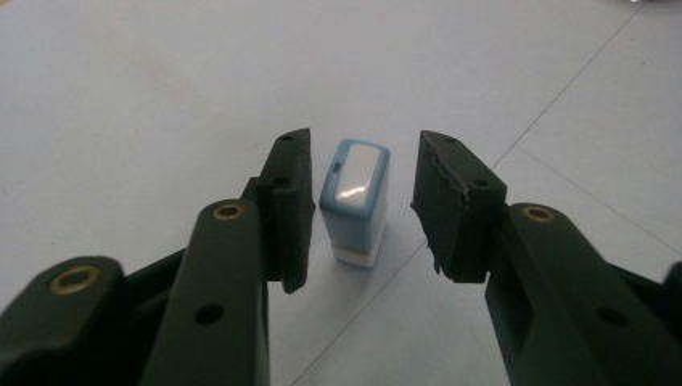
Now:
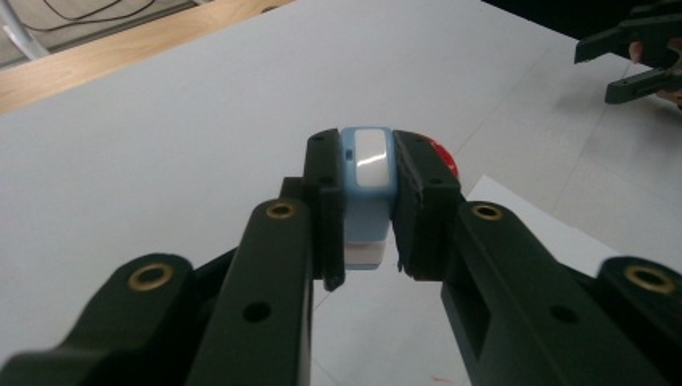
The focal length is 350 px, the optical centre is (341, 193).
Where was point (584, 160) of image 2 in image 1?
out of view
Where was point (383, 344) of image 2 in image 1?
[645, 152]
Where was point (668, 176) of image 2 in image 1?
out of view
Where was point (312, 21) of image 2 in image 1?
out of view
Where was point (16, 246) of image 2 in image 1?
[182, 55]
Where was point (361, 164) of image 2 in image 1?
moved
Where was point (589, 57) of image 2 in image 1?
out of view
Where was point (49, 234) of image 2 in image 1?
[209, 42]
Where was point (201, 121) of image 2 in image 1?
out of view
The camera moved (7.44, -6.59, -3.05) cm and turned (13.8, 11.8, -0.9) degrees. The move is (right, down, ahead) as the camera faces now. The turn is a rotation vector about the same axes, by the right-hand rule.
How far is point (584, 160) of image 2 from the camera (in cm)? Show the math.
Same point in image 1: out of view, so can't triangulate
Depth by eye ≈ 33.2 cm
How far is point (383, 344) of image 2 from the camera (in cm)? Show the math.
Same point in image 1: (645, 152)
Lens distortion: small
Corrected for the turn = (645, 152) rotated by (-13.8, -11.8, 0.9) degrees = (537, 240)
Parallax in x = 537 - 383 = 154 px
Pixels from centre = 537 - 341 = 196 px
Depth = (focal length * move right - pixels from centre * move ahead) / parallax = (350 * 7.44 - 196 * (-3.05)) / 154 = (2604 - (-597.8)) / 154 = 3201.8 / 154 = 20.8 cm
